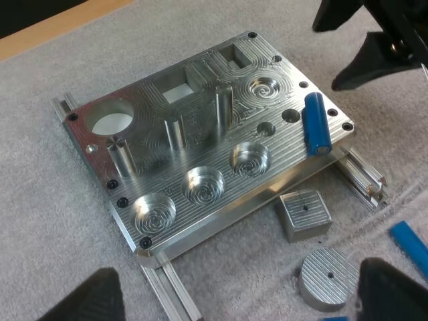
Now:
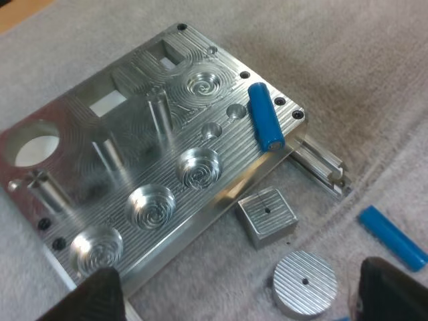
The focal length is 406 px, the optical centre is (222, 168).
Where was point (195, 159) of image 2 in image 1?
[247, 152]
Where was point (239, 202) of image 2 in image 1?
[281, 196]
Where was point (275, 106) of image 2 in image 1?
[328, 116]
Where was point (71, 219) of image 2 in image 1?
[135, 184]
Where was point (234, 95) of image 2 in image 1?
[291, 101]
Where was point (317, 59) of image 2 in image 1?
[372, 82]
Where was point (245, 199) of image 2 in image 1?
[286, 195]
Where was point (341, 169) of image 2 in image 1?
[380, 184]
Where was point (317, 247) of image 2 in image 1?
[346, 250]
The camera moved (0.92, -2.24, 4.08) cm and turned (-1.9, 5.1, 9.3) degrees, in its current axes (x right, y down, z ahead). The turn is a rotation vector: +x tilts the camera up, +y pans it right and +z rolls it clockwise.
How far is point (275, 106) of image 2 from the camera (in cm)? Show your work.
Same point in image 1: (328, 116)
Lens distortion: small
With the camera's turn undone = (328, 116) rotated by (1.9, -5.1, -9.3) degrees = (280, 90)
Disparity in y = 90 - 106 = -16 px
Pixels from centre = 90 - 168 = -78 px
Depth = (focal length · move down - pixels from centre · move ahead) / disparity = (406 · (-2.24) - (-78) · 4.08) / (-16) = (-909.44 - (-318.24)) / (-16) = -591.2 / (-16) = 37.0 cm
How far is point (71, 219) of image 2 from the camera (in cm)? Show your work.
Same point in image 1: (135, 184)
Lens distortion: small
With the camera's turn undone = (135, 184) rotated by (1.9, -5.1, -9.3) degrees = (99, 188)
Disparity in y = 188 - 219 = -31 px
Pixels from centre = 188 - 168 = 20 px
Depth = (focal length · move down - pixels from centre · move ahead) / disparity = (406 · (-2.24) - 20 · 4.08) / (-31) = (-909.44 - 81.6) / (-31) = -991.04 / (-31) = 32.0 cm
